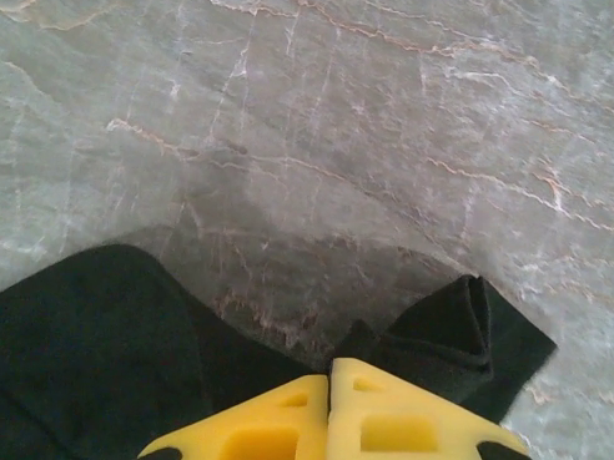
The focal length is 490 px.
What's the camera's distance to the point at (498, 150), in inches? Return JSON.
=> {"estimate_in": 8.5}
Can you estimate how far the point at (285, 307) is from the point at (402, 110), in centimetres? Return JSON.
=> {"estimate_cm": 9.6}
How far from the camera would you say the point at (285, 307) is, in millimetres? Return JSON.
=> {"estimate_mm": 205}
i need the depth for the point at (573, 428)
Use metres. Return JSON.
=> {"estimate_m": 0.239}
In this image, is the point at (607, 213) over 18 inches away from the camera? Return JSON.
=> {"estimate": false}
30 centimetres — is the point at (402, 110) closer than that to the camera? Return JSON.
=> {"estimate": true}
